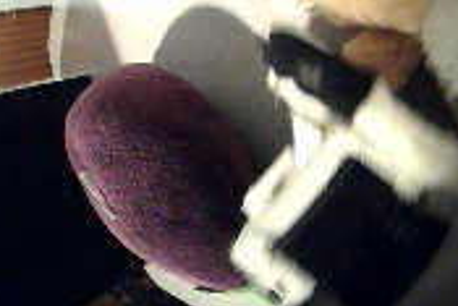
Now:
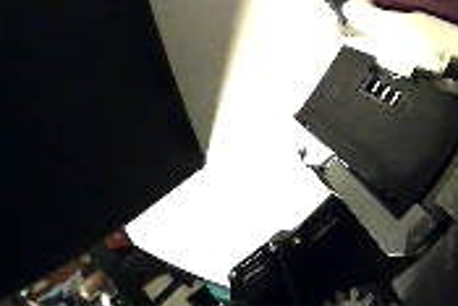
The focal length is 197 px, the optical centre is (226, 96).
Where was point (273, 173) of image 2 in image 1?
hidden
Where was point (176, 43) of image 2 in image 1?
hidden
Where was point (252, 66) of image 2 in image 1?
hidden
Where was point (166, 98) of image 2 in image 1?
hidden
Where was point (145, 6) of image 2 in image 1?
hidden
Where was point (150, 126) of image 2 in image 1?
hidden
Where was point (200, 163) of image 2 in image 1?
hidden
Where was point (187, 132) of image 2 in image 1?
hidden
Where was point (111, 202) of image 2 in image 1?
[105, 270]
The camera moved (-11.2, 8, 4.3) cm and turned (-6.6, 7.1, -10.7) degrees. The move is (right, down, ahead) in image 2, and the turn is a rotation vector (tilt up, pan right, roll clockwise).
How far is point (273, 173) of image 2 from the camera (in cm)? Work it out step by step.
Match in image 1: hidden, so can't triangulate
Estimated depth ≈ 14.8 cm
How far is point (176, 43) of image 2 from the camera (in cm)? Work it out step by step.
Match in image 1: hidden, so can't triangulate
Estimated depth ≈ 17.1 cm
